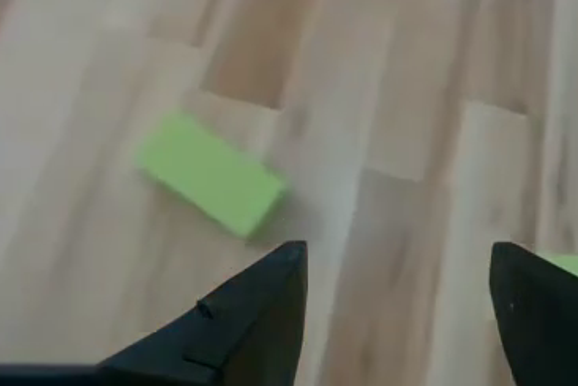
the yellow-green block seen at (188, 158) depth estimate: 212 millimetres
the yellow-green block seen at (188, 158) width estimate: 28 millimetres
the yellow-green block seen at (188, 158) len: 60 millimetres
